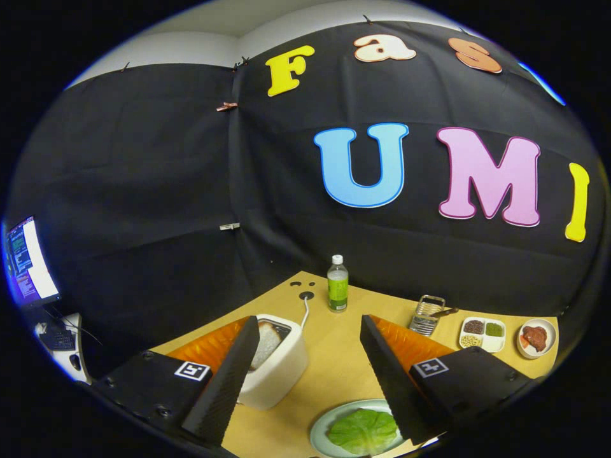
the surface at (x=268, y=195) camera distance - 92.3 centimeters
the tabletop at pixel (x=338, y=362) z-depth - 38.8 centimeters
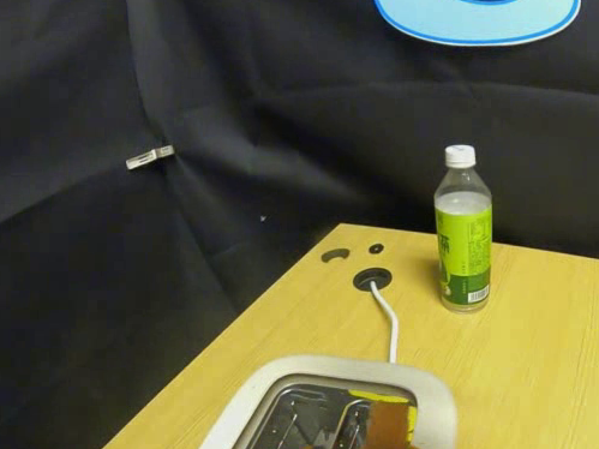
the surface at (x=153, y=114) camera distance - 75.9 centimeters
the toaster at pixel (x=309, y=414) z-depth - 17.1 centimeters
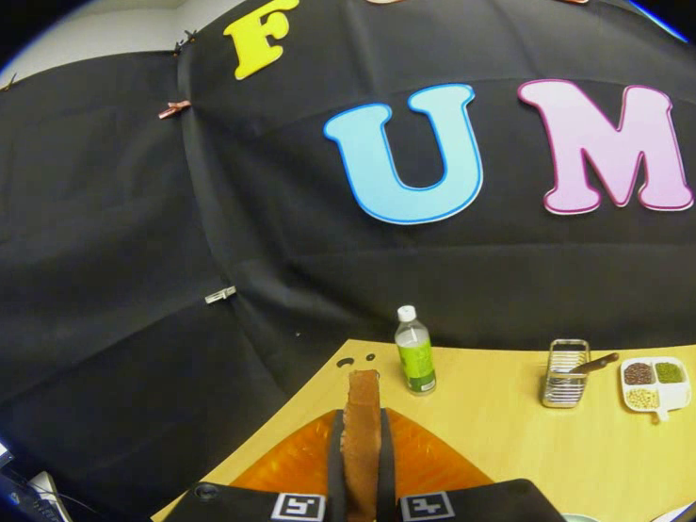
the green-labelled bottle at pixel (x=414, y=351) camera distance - 51.0 centimeters
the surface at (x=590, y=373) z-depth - 42.0 centimeters
